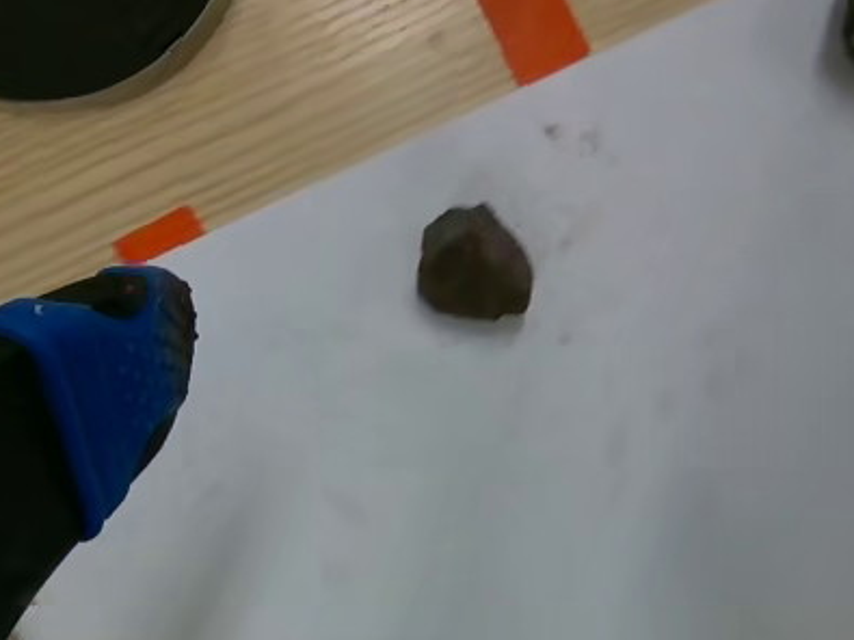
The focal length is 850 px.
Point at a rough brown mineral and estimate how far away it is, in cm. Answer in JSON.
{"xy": [474, 273], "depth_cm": 18.4}
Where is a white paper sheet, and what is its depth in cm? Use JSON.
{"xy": [599, 554], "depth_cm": 20.5}
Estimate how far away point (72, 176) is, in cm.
19.4
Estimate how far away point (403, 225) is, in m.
0.200
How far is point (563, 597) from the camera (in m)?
0.204
